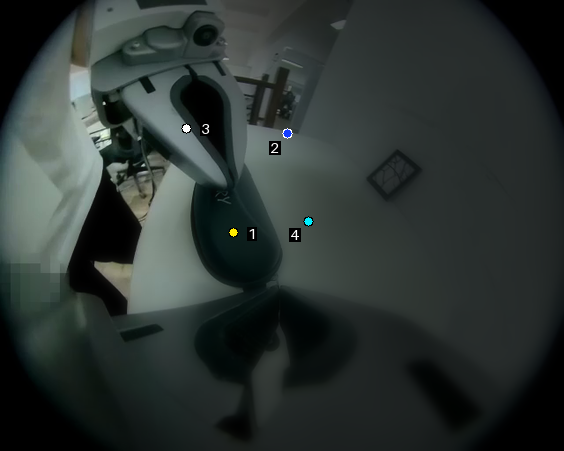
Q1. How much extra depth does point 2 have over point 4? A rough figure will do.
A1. 289 millimeters

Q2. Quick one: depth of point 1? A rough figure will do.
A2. 99 millimeters

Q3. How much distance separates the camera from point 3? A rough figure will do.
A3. 66 millimeters

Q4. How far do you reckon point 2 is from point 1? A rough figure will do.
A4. 552 millimeters

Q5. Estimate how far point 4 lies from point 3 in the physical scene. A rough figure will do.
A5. 186 millimeters

